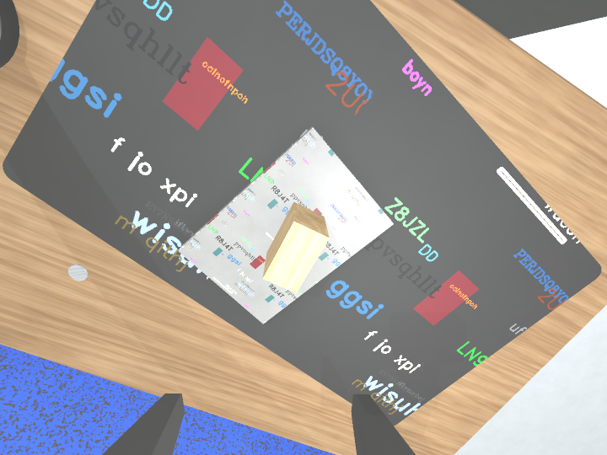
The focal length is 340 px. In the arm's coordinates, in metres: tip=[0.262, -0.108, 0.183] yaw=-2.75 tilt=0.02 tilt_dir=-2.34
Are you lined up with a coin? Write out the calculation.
Coin: pixel (77, 272)
Where the gripper would land: (282, 217)
Offset right in the picture ≈ -0.222 m
Offset up in the picture ≈ -0.071 m
Picture right, in the arm's axes = (cos(yaw), sin(yaw)) = (cos(-2.75), sin(-2.75)) = (-0.924, -0.382)
Picture up, in the arm's axes = (-sin(yaw), cos(yaw)) = (0.382, -0.924)
Move = offset right · picture right + offset up · picture up = -0.222 · (-0.924, -0.382) + (-0.071) · (0.382, -0.924) = (0.178, 0.150) m
Target = tip + move = (0.262, -0.108) + (0.178, 0.150) = (0.440, 0.042) m
Length of the move = √(0.178² + 0.150²) = 0.233 m
Lined up (within 0.02 m)? 0.233 ≥ 0.02, so no
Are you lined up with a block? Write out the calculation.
Block: pixel (295, 248)
Where the gripper would land: (282, 217)
Offset right in the picture ≈ 0.013 m
Offset up in the picture ≈ -0.008 m
Picture right, in the arm's axes = (cos(yaw), sin(yaw)) = (cos(-2.75), sin(-2.75)) = (-0.924, -0.382)
Picture up, in the arm's axes = (-sin(yaw), cos(yaw)) = (0.382, -0.924)
Move = offset right · picture right + offset up · picture up = 0.013 · (-0.924, -0.382) + (-0.008) · (0.382, -0.924) = (-0.015, 0.002) m
Target = tip + move = (0.262, -0.108) + (-0.015, 0.002) = (0.247, -0.106) m
Length of the move = √((-0.015)² + 0.002²) = 0.015 m
Lined up (within 0.02 m)? 0.015 < 0.02, so yes
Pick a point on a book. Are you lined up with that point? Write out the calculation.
Book: pixel (265, 211)
Where the gripper would land: (282, 217)
Offset right in the picture ≈ -0.017 m
Offset up in the picture ≈ 0.007 m
Picture right, in the arm's axes = (cos(yaw), sin(yaw)) = (cos(-2.75), sin(-2.75)) = (-0.924, -0.382)
Picture up, in the arm's axes = (-sin(yaw), cos(yaw)) = (0.382, -0.924)
Move = offset right · picture right + offset up · picture up = -0.017 · (-0.924, -0.382) + 0.007 · (0.382, -0.924) = (0.018, 0.000) m
Target = tip + move = (0.262, -0.108) + (0.018, 0.000) = (0.280, -0.108) m
Length of the move = √(0.018² + 0.000²) = 0.018 m
Lined up (within 0.02 m)? 0.018 < 0.02, so yes
